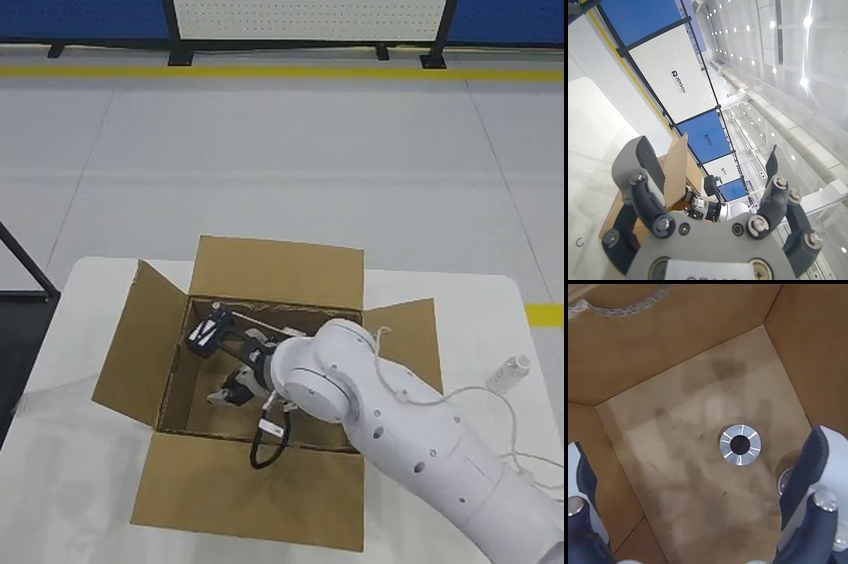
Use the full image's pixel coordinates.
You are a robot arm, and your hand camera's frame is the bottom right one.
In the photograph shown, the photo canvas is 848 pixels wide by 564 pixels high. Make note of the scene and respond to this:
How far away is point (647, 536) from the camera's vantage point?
24.5 centimetres

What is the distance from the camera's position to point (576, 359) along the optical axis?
0.149m

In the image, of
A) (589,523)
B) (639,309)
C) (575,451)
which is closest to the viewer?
(589,523)

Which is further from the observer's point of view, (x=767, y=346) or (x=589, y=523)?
(x=767, y=346)

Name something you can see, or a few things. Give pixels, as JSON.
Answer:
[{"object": "short metal ring", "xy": [740, 445]}]

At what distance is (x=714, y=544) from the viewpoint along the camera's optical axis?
0.857 feet

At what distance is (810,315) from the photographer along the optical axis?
0.549 feet

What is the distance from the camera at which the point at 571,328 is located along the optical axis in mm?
119

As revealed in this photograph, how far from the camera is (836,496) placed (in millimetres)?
79

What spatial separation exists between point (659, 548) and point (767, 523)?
12.5cm

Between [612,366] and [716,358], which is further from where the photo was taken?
[716,358]

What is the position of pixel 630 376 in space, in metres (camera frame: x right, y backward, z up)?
(-0.079, -0.224, 0.045)

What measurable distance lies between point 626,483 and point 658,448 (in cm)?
5.3

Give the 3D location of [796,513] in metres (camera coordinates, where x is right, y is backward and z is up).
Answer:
(0.030, -0.078, -0.031)

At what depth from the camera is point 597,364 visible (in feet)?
0.557

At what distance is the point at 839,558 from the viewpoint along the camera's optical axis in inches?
2.99

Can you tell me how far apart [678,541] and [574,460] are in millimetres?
203

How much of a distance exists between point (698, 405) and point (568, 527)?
19.4 cm
